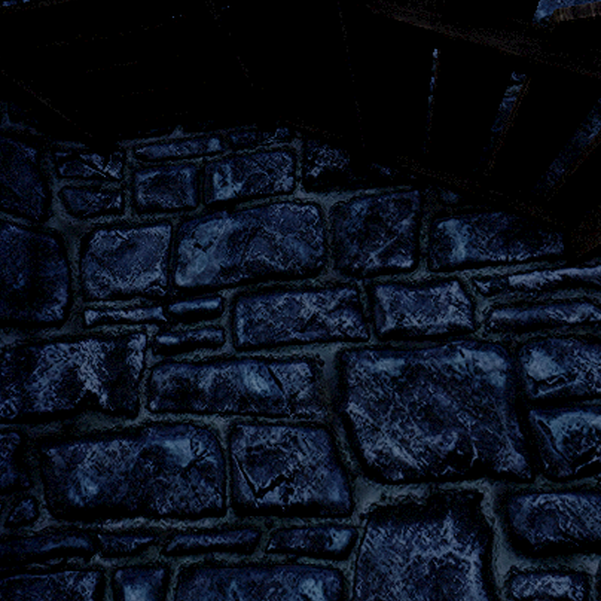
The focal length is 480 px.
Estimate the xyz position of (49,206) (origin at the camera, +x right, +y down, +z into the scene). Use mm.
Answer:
(-1953, -753, 3704)

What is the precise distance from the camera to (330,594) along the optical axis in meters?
3.03

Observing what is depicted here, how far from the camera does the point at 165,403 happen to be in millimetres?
3398

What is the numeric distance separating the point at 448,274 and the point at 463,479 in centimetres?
125

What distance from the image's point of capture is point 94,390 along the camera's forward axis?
352 centimetres

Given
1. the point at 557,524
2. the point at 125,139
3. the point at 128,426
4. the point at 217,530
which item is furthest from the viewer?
the point at 125,139

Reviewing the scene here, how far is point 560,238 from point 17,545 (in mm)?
4081

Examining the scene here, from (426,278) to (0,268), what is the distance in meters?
2.98

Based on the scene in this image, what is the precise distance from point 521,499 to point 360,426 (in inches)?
39.3

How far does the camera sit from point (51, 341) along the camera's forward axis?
3.58 meters

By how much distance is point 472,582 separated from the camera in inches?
113

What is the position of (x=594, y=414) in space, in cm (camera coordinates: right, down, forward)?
(173, 65, 284)

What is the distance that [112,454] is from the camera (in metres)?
3.43

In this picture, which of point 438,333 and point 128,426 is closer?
point 438,333

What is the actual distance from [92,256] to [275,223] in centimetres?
146

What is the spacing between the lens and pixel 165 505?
3310 mm

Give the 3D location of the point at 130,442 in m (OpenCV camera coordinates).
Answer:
(-1.16, 0.95, 3.42)

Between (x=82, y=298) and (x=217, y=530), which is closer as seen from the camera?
(x=217, y=530)

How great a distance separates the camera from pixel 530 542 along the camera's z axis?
2.84m

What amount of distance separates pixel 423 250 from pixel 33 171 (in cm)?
302

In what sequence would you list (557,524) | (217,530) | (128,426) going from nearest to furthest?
(557,524) → (217,530) → (128,426)

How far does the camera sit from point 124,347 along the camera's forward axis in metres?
3.52

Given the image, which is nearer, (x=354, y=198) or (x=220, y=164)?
(x=354, y=198)
